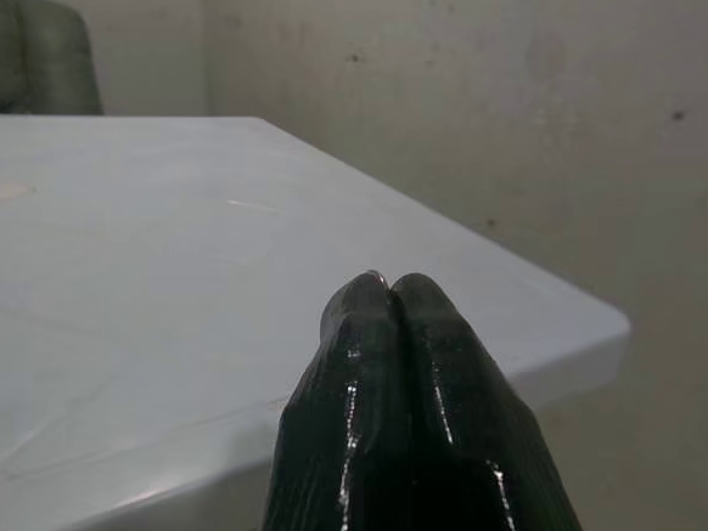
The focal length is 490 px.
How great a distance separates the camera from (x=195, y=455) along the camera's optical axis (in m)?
0.208

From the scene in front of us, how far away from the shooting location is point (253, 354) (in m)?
0.273

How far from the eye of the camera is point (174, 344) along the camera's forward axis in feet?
0.905

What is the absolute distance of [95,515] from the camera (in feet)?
0.590

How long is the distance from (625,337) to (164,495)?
28.7 cm

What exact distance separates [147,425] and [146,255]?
183 millimetres

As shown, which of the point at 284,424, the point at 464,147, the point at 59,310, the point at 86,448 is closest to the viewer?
the point at 284,424

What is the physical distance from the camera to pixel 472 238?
0.461 meters

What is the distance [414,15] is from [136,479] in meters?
0.822

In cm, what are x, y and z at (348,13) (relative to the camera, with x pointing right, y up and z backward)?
(-1.1, 48.1, -94.5)

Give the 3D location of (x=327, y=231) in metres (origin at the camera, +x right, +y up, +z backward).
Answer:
(-0.024, 0.031, -0.447)

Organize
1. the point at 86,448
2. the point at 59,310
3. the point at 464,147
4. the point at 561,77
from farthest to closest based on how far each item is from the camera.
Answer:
1. the point at 464,147
2. the point at 561,77
3. the point at 59,310
4. the point at 86,448

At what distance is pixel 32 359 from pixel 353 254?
234 millimetres

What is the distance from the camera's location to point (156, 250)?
38.0cm

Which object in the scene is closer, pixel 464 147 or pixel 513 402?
pixel 513 402

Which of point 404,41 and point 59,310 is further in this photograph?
point 404,41

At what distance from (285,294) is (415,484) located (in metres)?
0.279

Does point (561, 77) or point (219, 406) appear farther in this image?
point (561, 77)

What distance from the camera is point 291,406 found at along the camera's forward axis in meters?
0.066

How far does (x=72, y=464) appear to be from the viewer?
7.81 inches

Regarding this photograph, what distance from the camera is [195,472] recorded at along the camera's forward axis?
7.91 inches

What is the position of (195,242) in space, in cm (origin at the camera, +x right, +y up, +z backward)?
(-13.0, 1.9, -40.2)

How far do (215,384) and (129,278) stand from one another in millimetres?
133
